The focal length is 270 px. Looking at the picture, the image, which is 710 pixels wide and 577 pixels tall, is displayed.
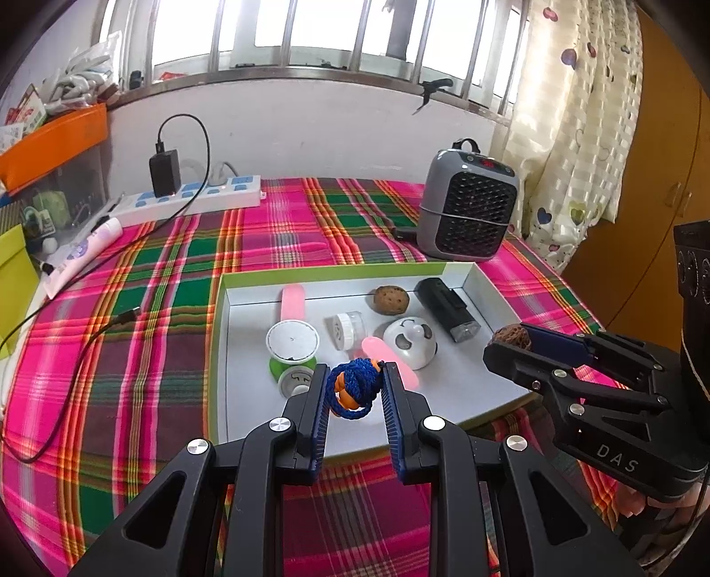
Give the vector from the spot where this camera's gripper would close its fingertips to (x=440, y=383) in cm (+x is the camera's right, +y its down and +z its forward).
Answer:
(6.5, 2.8, 6.3)

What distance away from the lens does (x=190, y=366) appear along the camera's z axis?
17.2 centimetres

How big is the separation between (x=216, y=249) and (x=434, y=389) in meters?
0.262

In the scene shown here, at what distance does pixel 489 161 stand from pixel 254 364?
30.3 cm

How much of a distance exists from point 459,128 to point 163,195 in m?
0.635

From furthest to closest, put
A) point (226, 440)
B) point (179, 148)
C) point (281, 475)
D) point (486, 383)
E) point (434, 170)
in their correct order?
point (179, 148), point (434, 170), point (486, 383), point (226, 440), point (281, 475)

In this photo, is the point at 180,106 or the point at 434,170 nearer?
the point at 434,170

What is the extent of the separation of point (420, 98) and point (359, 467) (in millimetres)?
641

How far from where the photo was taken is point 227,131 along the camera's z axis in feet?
1.343

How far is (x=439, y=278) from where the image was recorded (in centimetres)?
25.7

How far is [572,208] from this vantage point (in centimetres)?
58.3

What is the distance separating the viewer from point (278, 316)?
0.714 ft

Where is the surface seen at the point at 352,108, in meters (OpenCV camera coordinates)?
(-0.005, -0.387, 0.450)

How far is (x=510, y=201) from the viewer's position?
0.264m

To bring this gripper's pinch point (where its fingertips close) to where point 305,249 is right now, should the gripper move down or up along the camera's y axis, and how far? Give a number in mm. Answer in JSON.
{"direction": "up", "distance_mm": 92}

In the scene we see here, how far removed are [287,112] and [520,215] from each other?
0.660m

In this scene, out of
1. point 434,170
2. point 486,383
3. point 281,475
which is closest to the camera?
point 281,475

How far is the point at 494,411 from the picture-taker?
147 millimetres

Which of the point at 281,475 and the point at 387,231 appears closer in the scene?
the point at 281,475

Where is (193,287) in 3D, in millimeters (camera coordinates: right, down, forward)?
(-154, -13, 228)

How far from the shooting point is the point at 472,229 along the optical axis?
0.928 feet

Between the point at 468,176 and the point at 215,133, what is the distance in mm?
461

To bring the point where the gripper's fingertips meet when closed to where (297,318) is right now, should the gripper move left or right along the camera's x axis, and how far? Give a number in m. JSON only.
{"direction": "left", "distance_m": 0.041}

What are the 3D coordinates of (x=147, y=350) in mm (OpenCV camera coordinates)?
(-169, 40, 172)

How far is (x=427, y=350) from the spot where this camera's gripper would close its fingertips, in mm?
88

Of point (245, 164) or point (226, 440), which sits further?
point (245, 164)

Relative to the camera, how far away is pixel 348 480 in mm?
136
